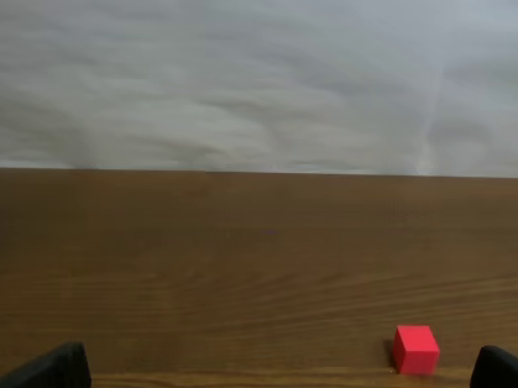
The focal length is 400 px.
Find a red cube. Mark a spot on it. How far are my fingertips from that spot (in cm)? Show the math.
Where the fingertips would meet: pixel (276, 371), depth: about 9.6 cm
Red cube: pixel (417, 351), depth: about 29.7 cm
Ahead = object depth - fingertip depth = 29.7 - 9.6 = 20.1 cm
Right of the fingertips: about 10.5 cm
Down from the fingertips: about 6.0 cm
Total distance = sqrt(ahead^2 + right^2 + down^2) = sqrt(20.1^2 + 10.5^2 + 6.0^2) = 23.5 cm
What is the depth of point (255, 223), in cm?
50.5
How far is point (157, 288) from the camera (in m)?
0.387
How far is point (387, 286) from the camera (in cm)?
40.3
